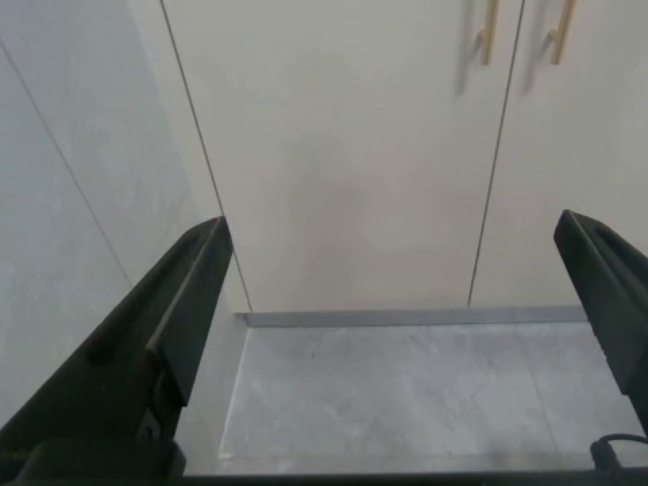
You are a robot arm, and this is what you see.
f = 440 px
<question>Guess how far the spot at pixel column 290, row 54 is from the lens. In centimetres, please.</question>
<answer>50.4 centimetres.</answer>
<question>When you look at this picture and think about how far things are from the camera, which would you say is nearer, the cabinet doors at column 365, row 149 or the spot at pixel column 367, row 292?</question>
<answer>The cabinet doors at column 365, row 149 is closer to the camera.</answer>
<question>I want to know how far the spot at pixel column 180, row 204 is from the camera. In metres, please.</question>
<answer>It's about 0.566 metres away.</answer>
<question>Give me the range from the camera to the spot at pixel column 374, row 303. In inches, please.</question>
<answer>About 30.4 inches from the camera.</answer>
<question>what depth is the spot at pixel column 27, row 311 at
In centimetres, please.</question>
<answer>Approximately 33.5 centimetres.</answer>
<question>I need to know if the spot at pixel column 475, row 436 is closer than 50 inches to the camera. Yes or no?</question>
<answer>Yes</answer>
